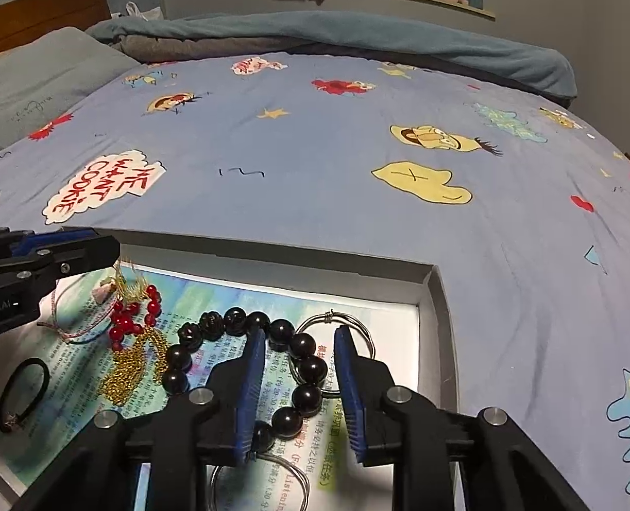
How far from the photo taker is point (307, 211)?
0.264 meters

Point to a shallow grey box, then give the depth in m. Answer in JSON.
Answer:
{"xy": [439, 292], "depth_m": 0.155}

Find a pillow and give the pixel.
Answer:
[37,83]

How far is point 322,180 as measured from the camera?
0.982 ft

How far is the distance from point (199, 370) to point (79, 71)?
1.049 meters

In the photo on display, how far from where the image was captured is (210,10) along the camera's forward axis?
5.332 ft

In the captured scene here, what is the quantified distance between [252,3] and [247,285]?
2231 mm

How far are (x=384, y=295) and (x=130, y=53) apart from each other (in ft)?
4.130

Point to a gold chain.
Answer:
(130, 369)

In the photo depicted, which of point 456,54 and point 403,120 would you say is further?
point 456,54

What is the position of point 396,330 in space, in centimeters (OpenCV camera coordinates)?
(4.7, 4.2, 17.4)

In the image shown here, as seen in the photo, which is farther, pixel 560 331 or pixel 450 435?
pixel 560 331

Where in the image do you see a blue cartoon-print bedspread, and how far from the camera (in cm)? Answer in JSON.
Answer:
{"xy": [326, 153], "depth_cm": 34.6}

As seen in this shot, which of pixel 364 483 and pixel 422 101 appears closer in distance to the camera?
pixel 364 483

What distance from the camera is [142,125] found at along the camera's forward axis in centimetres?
44.4

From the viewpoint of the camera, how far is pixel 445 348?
134mm

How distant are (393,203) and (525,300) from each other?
140 mm

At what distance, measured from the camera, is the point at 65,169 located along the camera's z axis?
0.347 metres

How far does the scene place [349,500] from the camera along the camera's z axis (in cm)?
10.8

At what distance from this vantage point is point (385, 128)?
16.04 inches

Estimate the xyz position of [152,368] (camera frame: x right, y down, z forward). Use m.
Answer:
(-0.093, 0.065, 0.157)

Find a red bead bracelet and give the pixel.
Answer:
(130, 316)

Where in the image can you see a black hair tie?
[21,395]
